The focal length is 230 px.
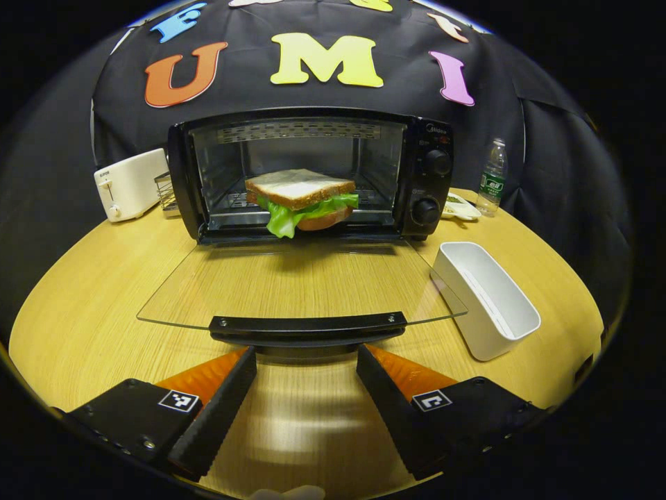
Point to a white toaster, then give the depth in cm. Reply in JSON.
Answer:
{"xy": [128, 184], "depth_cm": 28.8}

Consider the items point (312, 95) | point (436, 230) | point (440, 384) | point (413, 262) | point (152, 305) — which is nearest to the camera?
point (440, 384)

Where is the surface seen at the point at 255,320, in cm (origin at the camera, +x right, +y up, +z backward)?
(-5.1, -5.3, -13.4)

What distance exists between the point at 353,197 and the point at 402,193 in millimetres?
61

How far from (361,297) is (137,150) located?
2.623ft

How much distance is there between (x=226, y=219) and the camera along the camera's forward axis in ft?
0.847

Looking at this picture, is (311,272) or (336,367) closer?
(336,367)

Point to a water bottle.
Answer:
[492, 178]

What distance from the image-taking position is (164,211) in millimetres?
336

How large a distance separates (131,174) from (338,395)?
537mm

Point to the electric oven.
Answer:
[312, 153]

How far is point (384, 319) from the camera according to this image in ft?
0.461

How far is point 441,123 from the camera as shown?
190 millimetres

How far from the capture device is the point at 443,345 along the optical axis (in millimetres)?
162

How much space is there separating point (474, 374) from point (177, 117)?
2.769 ft

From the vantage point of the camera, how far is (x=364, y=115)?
7.38 inches

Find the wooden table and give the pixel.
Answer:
[97, 305]

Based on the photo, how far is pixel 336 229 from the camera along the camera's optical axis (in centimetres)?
26.6

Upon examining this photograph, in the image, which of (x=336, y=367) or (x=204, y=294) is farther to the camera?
(x=204, y=294)

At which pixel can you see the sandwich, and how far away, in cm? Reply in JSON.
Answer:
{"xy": [302, 202], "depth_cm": 19.9}

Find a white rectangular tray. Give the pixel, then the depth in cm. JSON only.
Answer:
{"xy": [488, 298], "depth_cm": 19.0}

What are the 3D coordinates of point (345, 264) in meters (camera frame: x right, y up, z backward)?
(0.015, -0.019, -0.256)

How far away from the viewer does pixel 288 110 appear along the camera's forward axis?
0.174 metres
